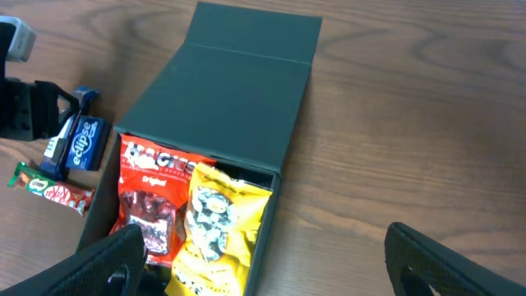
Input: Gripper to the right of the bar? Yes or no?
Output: yes
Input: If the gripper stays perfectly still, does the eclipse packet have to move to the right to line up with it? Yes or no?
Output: yes
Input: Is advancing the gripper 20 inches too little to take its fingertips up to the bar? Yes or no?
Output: no
